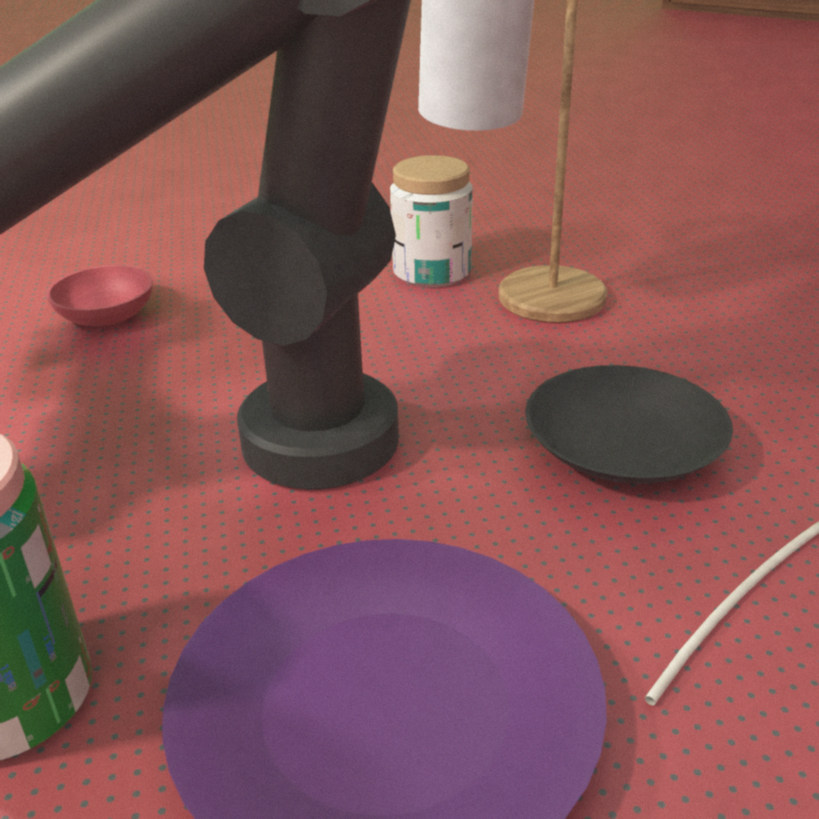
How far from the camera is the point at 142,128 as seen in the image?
1.588 ft

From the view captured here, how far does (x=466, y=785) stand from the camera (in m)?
0.436

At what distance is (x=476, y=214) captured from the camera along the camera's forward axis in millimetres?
1056

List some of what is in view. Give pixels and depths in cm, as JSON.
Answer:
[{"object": "bowl", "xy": [628, 423], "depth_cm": 68.7}]

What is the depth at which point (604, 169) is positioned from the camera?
1.178 m

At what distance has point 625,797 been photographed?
1.424 ft

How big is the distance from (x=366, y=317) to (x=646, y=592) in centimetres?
40.2

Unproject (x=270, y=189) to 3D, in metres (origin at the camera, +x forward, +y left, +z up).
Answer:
(0.544, 0.082, 0.130)

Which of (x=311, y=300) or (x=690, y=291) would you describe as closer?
(x=311, y=300)

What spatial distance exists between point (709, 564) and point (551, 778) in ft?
0.645

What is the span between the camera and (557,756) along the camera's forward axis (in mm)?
437

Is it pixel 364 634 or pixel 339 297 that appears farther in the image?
pixel 339 297

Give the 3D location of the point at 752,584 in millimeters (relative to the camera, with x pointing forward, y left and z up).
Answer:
(543, -202, -103)

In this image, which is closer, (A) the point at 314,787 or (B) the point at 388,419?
(A) the point at 314,787

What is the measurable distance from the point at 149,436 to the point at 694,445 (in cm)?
39.9

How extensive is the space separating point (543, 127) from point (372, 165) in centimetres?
85.8

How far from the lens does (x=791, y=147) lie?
1.234 m

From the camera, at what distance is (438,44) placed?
640mm
